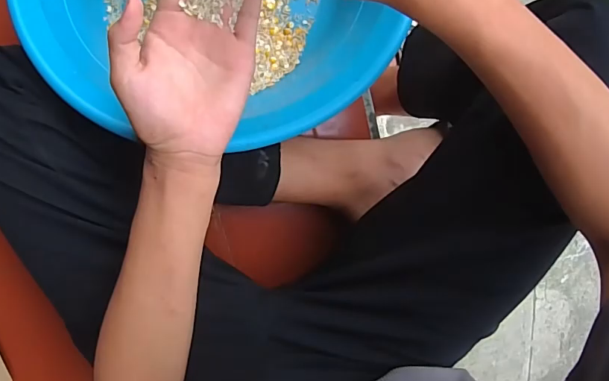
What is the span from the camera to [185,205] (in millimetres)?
343

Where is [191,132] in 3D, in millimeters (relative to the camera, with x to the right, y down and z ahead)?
(-82, -42, 326)

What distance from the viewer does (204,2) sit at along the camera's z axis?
309 mm

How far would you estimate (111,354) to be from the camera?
1.162ft

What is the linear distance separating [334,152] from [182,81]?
0.208 meters

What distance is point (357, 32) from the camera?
0.430 m

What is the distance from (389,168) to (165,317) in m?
0.281

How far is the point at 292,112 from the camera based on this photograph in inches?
15.40

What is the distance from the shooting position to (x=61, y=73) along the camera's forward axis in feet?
1.148

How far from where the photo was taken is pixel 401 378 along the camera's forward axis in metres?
0.405

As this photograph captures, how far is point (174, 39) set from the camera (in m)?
0.317

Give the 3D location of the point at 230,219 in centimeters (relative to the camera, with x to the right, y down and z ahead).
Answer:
(-8.9, 3.5, 54.6)

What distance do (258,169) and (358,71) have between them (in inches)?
5.54

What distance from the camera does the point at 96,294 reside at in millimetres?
409

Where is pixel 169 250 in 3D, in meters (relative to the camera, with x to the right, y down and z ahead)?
(-0.105, 0.048, 0.347)
